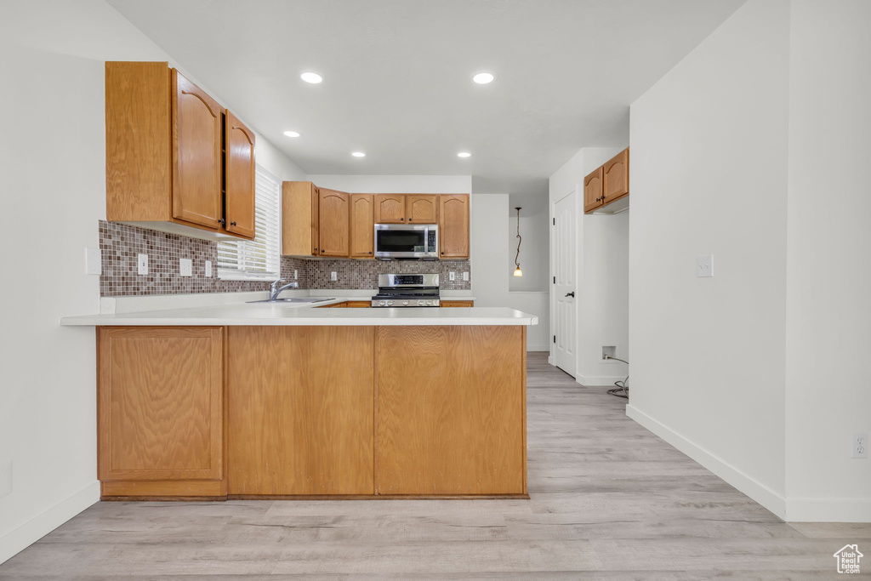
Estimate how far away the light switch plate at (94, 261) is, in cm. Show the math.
Endpoints: (93, 248), (93, 275)
Physical size ≈ 12.5 cm
Size in pixels = 275 - 248 = 27 px
Focal length ≈ 400 px
Depth = focal length · physical size / size in pixels = 400 · 12.5 / 27 = 185.2 cm
